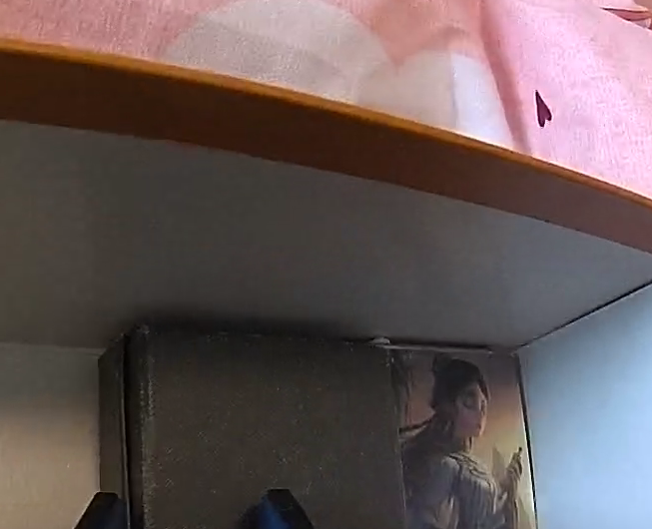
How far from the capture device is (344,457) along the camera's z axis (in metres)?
0.18

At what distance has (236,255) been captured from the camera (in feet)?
0.49

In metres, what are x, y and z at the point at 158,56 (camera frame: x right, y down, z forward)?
(-0.046, -0.060, 0.204)

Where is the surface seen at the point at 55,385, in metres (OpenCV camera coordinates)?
(-0.069, 0.031, 0.181)

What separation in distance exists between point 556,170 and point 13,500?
14.5 cm

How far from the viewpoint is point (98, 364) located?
0.618 feet

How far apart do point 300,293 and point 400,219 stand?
0.04 metres

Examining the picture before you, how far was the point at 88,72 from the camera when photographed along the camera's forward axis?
0.09 meters

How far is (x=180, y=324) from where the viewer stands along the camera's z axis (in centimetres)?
18.1

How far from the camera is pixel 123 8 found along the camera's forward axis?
0.20m

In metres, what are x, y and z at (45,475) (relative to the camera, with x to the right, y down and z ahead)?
(-0.069, 0.053, 0.171)

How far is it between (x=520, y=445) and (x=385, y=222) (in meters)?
0.12

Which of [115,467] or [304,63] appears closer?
[115,467]

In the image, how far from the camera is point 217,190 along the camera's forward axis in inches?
4.95

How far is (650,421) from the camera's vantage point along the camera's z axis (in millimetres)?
197

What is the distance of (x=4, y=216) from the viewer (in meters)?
0.12

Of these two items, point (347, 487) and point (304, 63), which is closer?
point (347, 487)

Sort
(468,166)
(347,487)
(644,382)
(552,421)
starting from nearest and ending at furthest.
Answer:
(468,166), (347,487), (644,382), (552,421)

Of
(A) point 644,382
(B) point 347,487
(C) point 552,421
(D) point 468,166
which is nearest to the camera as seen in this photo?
(D) point 468,166

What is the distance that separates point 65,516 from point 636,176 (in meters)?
0.22

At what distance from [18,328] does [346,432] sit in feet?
0.28

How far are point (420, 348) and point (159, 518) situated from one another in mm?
99

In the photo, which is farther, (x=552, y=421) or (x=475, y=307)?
(x=552, y=421)
